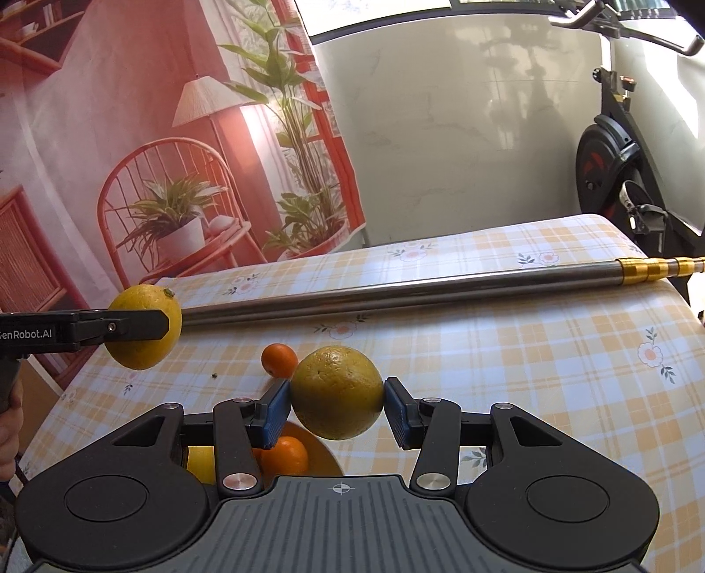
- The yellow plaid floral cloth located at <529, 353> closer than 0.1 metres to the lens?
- No
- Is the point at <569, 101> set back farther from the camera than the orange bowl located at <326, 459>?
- Yes
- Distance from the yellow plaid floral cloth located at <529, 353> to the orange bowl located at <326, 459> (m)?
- 0.196 metres
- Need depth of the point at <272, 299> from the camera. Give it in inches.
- 16.0 inches
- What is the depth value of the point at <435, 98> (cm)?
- 107.3 centimetres
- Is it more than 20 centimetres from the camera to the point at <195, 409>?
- Yes
